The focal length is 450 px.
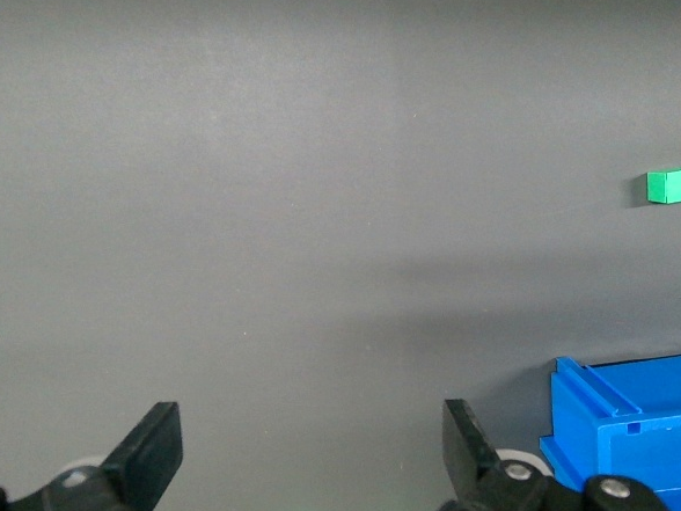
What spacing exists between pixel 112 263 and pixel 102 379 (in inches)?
6.39

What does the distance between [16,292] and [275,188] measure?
0.359 meters

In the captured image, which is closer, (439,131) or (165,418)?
(165,418)

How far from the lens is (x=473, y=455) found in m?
0.115

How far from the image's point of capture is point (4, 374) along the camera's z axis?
592mm

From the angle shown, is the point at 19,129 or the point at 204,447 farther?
the point at 204,447

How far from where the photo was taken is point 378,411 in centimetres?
60.0

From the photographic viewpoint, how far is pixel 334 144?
1.729 ft

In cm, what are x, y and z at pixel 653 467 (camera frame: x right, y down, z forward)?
(42.8, 29.0, 60.4)

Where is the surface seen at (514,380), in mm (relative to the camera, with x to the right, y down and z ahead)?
(231, 166, 589)

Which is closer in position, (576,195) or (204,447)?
(576,195)

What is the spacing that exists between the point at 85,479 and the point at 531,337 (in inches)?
22.20

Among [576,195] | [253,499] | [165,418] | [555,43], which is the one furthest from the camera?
[253,499]

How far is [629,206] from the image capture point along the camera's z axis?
1.771 ft

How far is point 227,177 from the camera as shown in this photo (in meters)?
0.536

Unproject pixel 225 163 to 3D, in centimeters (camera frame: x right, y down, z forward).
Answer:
(-13.6, -10.8, 53.3)

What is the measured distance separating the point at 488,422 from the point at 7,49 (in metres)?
0.742

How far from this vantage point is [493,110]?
51.7 centimetres

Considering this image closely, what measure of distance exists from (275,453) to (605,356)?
1.512 feet

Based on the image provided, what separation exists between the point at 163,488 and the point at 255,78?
0.467 meters

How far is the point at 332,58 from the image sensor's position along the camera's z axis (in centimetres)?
50.7

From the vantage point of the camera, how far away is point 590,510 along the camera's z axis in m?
0.095

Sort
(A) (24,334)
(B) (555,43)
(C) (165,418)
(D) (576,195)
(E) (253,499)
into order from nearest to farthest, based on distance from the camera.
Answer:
(C) (165,418), (B) (555,43), (D) (576,195), (A) (24,334), (E) (253,499)
